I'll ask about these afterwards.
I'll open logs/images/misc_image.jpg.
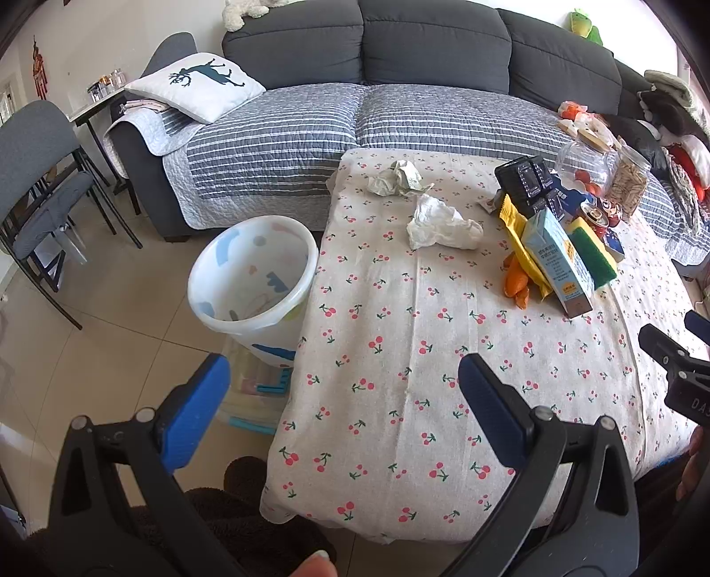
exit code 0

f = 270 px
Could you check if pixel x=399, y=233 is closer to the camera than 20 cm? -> no
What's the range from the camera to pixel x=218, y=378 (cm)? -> roughly 9.3 cm
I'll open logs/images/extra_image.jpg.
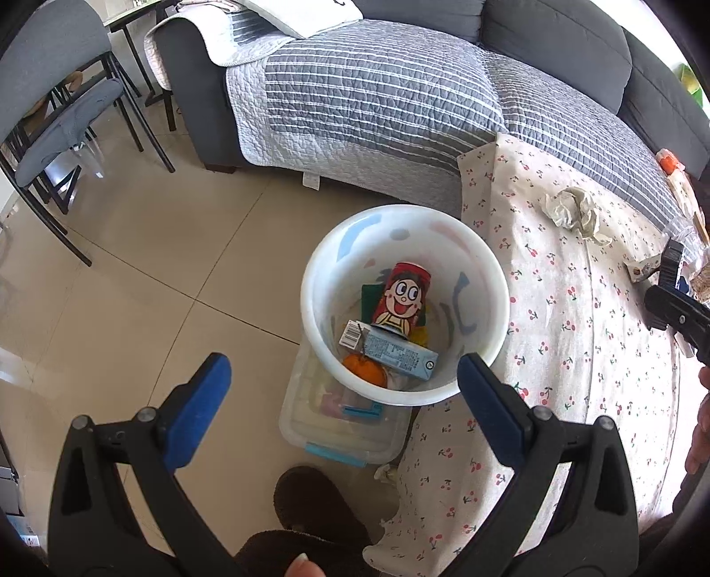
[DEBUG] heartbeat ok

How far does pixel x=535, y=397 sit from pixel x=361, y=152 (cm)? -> roughly 50.1 cm
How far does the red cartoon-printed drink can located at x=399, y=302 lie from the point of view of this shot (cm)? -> roughly 30.9 cm
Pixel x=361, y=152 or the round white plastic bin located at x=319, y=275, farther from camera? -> pixel x=361, y=152
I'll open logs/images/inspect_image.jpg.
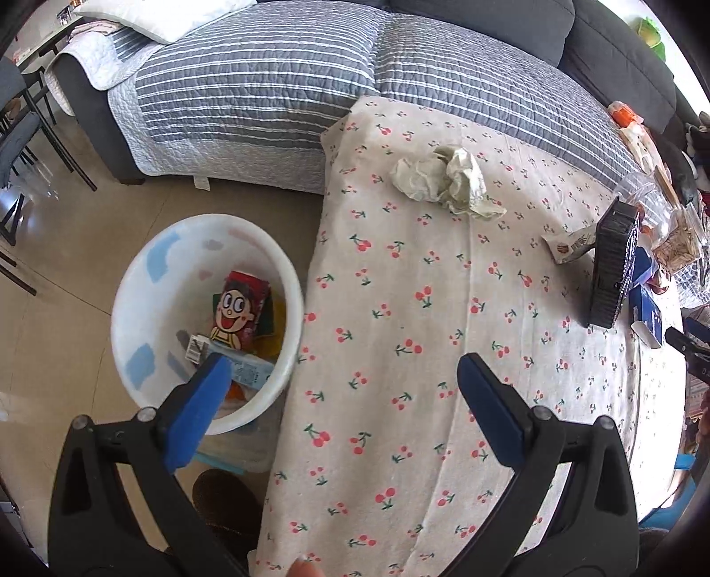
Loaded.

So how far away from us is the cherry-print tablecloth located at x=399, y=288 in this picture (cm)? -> roughly 20.6 cm
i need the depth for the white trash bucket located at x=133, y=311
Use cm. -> roughly 21.0 cm
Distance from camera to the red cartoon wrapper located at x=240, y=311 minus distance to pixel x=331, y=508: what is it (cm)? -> roughly 13.7 cm
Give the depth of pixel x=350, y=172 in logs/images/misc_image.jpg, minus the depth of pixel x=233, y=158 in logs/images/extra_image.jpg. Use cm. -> -19.9 cm
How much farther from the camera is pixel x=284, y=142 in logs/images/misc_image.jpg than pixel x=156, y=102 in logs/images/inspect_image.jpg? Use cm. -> 20.8 cm
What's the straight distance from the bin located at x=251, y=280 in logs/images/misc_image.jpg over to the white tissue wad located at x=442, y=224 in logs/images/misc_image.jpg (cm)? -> roughly 32.9 cm
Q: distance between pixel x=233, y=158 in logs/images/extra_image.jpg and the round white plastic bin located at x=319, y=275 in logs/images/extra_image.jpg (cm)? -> roughly 59.0 cm
